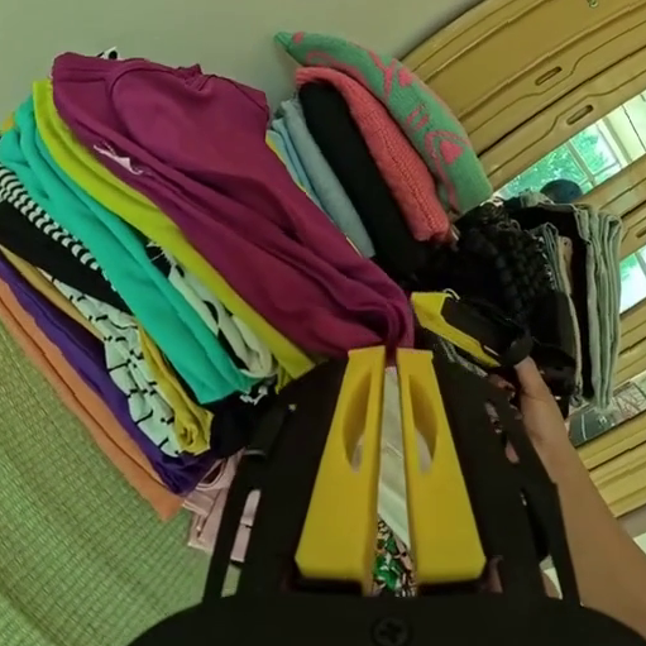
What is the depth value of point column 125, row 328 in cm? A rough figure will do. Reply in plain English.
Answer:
It's roughly 30 cm from the lens.
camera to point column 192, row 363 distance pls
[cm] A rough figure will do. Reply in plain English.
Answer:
It's 26 cm away.
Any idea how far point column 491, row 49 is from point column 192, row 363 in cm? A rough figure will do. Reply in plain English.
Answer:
Estimated: 106 cm.
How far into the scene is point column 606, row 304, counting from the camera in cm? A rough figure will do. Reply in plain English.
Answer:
Looks like 59 cm.
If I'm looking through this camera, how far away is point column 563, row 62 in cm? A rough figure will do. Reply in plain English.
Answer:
Looks like 64 cm.
